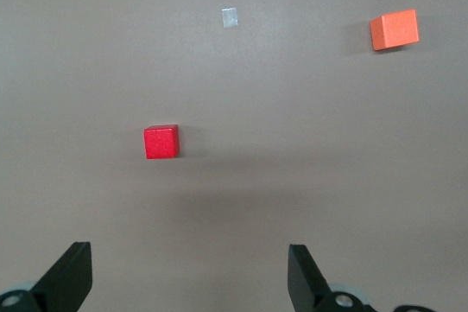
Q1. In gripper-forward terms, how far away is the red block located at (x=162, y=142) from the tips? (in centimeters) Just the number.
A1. 38.2

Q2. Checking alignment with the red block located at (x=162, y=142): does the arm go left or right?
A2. left

